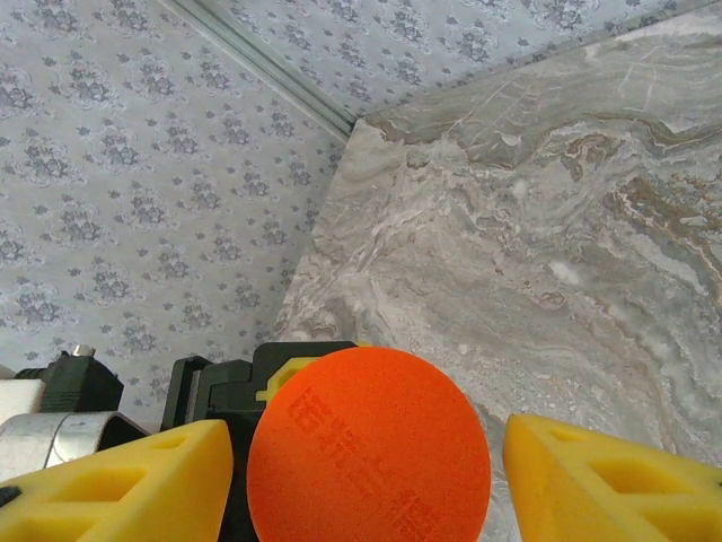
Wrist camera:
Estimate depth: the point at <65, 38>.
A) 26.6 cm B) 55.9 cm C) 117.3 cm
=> B)
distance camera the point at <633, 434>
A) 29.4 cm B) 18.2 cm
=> A)
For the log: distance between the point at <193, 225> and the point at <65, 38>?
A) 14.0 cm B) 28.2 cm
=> B)
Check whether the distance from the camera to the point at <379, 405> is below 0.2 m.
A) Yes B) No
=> A)
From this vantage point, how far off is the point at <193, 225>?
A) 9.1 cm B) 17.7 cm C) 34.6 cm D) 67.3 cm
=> D)
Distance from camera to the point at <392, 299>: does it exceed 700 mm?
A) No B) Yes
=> A)
